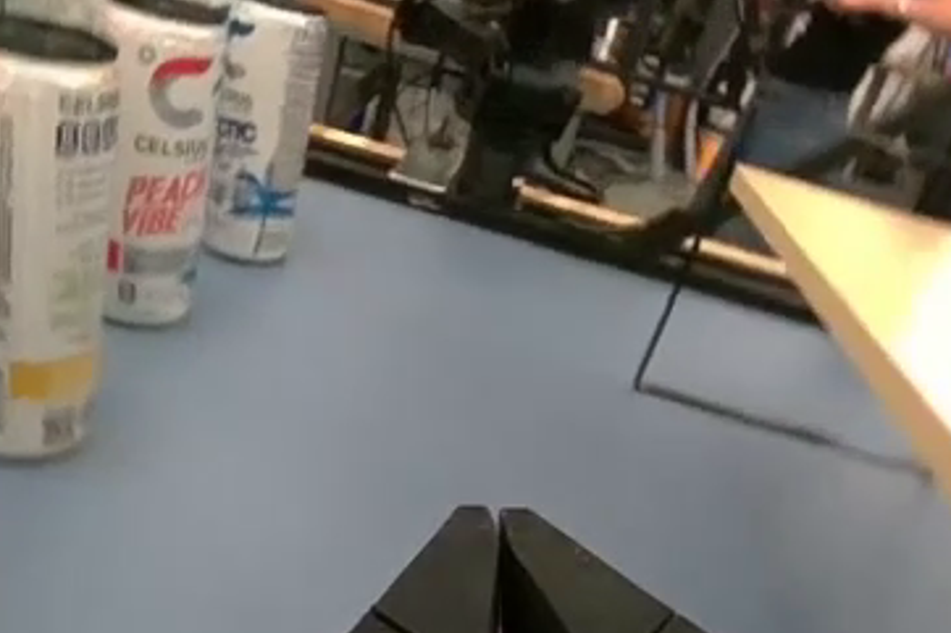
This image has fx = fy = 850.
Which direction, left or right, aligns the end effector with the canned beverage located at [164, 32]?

left

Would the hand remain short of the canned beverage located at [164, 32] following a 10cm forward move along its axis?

yes

